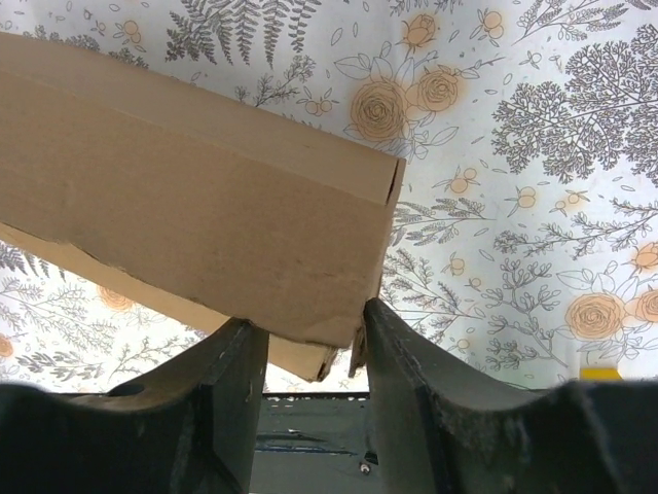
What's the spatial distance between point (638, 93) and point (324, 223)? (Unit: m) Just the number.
0.252

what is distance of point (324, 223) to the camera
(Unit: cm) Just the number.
14.8

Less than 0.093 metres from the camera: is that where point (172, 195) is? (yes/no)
no

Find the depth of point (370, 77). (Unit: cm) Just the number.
30.8

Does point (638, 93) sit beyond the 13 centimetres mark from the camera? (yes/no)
yes

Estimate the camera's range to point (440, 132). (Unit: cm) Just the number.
31.1

